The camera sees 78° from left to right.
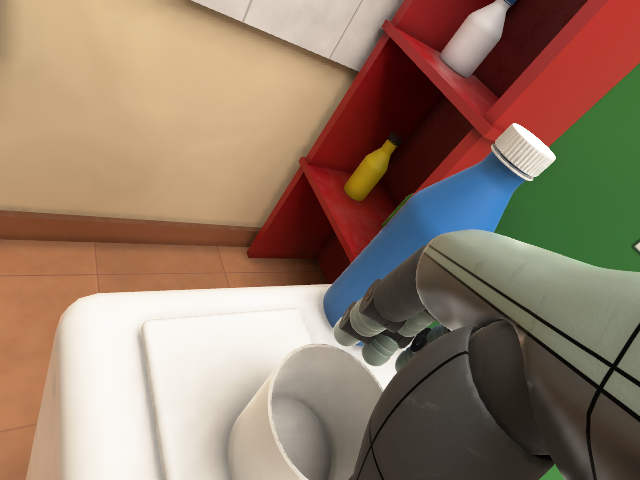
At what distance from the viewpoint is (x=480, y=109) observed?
859mm

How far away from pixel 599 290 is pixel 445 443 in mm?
43

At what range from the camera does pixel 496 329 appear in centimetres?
8.8

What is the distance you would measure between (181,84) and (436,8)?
68.2 cm

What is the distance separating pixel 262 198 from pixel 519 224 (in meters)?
1.188

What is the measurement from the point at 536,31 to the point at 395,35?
0.397 meters

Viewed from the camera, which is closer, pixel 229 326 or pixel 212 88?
pixel 229 326

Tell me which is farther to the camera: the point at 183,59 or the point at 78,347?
the point at 183,59

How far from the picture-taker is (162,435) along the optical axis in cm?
22.5

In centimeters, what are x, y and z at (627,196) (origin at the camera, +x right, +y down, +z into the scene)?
(21.8, -3.1, 27.8)

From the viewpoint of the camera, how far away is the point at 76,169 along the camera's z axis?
106.9 centimetres

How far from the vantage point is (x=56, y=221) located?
3.781 feet

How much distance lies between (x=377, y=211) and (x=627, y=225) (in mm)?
1044

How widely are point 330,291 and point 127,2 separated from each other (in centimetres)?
81.3

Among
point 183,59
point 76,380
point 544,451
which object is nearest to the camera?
point 544,451

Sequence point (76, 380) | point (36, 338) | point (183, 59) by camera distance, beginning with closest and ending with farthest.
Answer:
point (76, 380) < point (183, 59) < point (36, 338)

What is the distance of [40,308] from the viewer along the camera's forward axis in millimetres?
1061

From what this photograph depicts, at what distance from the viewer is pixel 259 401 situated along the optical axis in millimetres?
206

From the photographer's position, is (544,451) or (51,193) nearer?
(544,451)

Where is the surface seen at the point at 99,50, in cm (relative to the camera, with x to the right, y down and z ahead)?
(-48.6, -41.8, 86.4)

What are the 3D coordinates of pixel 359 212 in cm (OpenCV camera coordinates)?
(12.6, -8.8, 125.2)

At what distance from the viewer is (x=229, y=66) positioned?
100.5 centimetres

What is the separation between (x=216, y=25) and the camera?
0.915m
